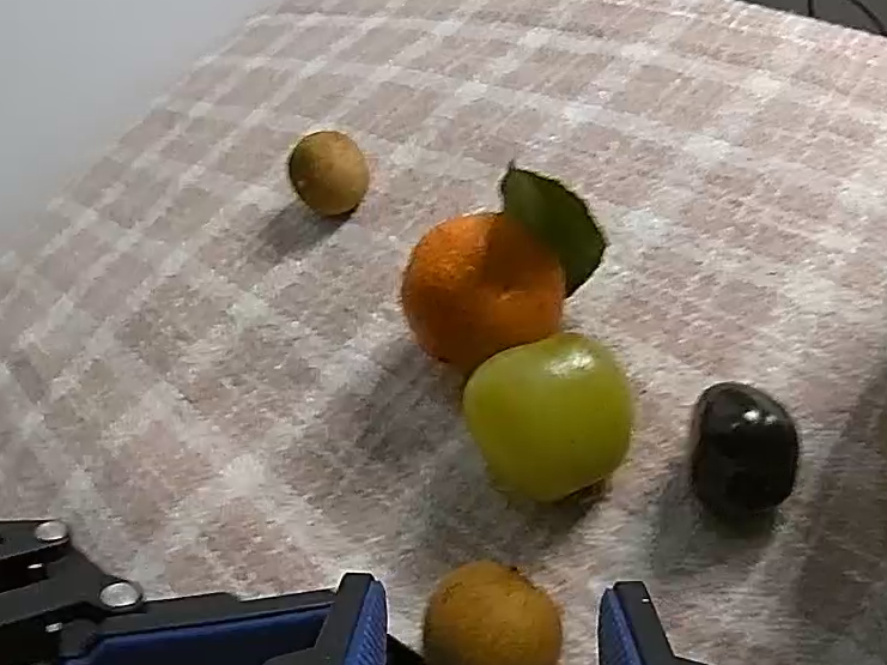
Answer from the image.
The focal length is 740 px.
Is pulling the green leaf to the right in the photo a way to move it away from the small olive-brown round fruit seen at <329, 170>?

yes

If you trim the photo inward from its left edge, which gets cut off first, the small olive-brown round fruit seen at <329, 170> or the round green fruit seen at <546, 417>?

the small olive-brown round fruit

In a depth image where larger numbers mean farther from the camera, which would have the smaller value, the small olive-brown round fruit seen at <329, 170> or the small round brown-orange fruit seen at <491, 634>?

the small round brown-orange fruit

